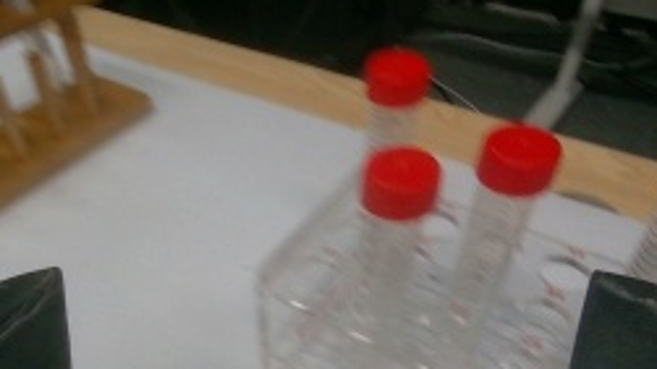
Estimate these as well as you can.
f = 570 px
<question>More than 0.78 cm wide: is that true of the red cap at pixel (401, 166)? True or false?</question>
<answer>true</answer>
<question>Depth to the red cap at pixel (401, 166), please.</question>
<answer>Around 14.8 cm.</answer>
